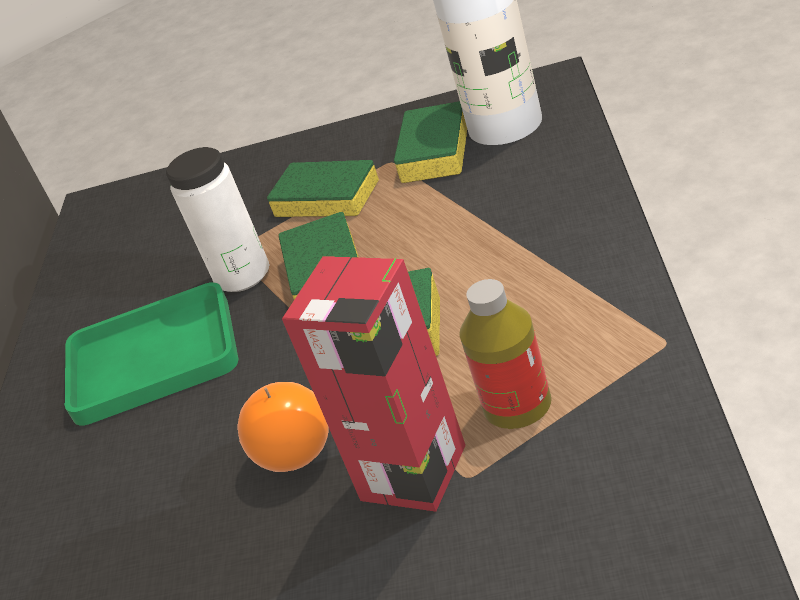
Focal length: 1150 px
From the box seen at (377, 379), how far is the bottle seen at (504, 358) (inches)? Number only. 5.1
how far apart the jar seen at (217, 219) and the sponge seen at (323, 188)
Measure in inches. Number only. 6.5
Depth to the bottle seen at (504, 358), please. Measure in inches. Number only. 35.9
